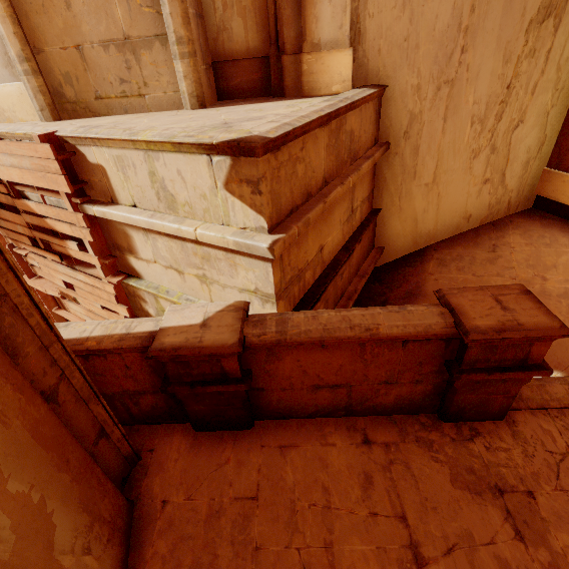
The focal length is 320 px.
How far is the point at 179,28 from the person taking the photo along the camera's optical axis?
4162mm

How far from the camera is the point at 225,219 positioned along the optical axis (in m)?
3.32

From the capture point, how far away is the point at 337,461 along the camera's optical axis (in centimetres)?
287

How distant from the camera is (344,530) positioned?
97.6 inches

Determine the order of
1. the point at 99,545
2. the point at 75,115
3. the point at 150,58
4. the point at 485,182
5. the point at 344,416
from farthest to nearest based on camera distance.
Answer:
the point at 485,182 → the point at 75,115 → the point at 150,58 → the point at 344,416 → the point at 99,545

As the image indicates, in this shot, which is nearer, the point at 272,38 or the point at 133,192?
the point at 133,192

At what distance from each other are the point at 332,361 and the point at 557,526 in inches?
76.7

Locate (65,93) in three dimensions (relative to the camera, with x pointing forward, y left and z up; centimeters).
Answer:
(486, 344, 300)

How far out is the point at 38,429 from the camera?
5.60ft

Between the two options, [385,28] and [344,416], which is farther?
[385,28]

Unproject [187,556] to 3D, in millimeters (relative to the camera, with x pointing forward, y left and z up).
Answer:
(2411, 715, -1997)

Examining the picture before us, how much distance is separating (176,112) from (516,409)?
555cm

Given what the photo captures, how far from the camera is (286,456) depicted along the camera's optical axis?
2.94 m

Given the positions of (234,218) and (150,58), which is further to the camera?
(150,58)

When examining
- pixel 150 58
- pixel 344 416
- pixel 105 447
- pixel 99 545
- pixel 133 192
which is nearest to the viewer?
pixel 99 545

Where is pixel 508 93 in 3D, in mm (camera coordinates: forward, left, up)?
(5789, -4047, 3466)

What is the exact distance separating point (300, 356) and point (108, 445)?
1.70m

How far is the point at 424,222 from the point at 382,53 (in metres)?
3.40

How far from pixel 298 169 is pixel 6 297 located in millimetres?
2653

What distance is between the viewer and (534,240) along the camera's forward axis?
667 cm

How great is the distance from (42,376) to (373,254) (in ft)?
19.5

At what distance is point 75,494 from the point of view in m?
1.92

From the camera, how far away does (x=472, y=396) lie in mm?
2843
